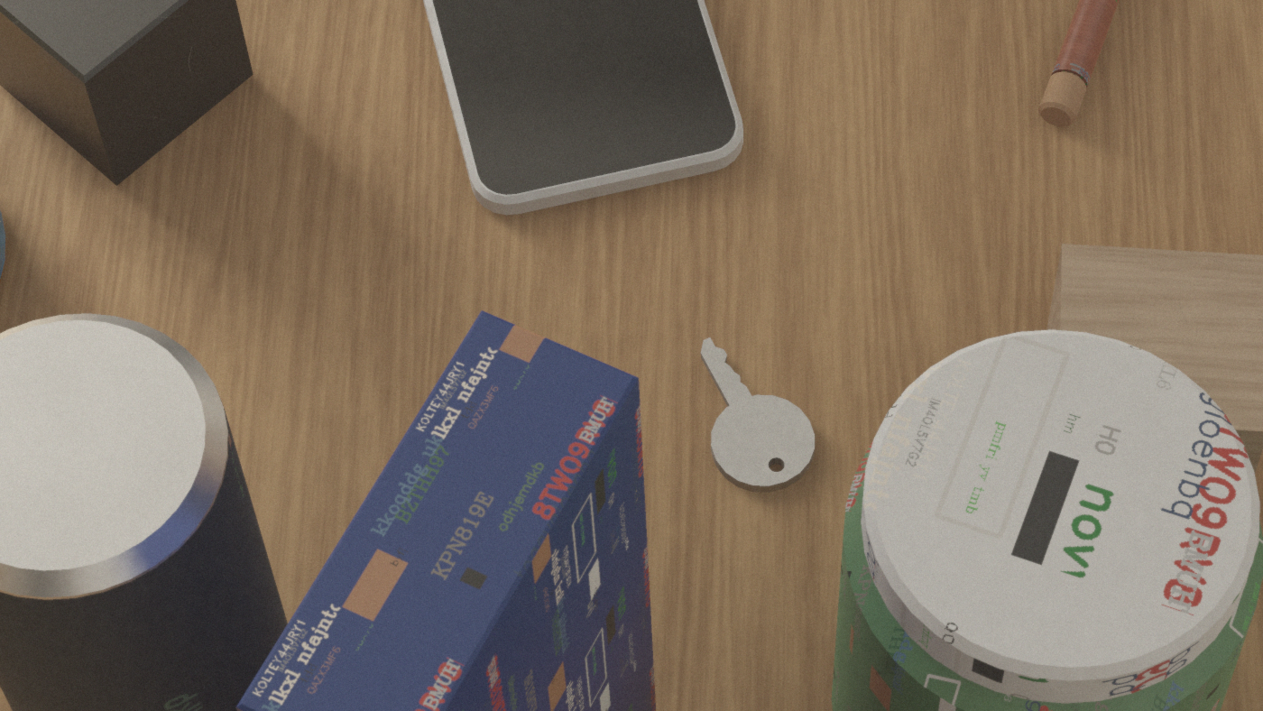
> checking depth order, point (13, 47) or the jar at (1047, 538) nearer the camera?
the jar at (1047, 538)
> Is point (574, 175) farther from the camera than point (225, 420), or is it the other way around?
point (574, 175)
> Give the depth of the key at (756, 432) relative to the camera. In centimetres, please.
about 75.1 centimetres
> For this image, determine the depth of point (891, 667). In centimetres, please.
about 62.8 centimetres
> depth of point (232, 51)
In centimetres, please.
about 79.8 centimetres
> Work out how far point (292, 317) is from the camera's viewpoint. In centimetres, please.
about 77.5 centimetres
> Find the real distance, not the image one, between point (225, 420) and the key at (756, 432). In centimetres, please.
about 16.9 centimetres
